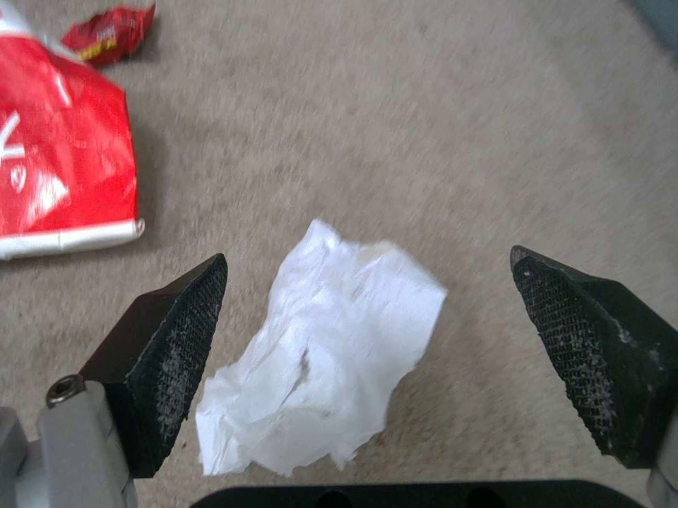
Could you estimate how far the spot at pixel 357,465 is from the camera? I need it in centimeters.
20.7cm
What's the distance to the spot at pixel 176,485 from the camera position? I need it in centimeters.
18.7cm
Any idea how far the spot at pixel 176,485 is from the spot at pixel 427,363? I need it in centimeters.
16.3cm
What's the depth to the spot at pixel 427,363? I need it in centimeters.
23.7cm
